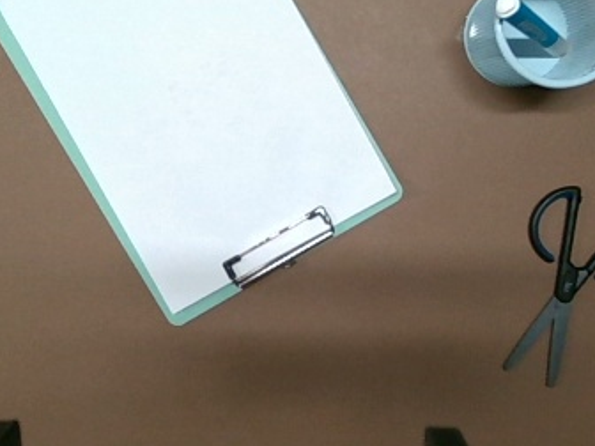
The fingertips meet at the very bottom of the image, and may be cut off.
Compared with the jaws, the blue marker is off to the right.
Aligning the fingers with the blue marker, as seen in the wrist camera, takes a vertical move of 14 cm up.
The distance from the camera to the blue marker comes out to 42 cm.
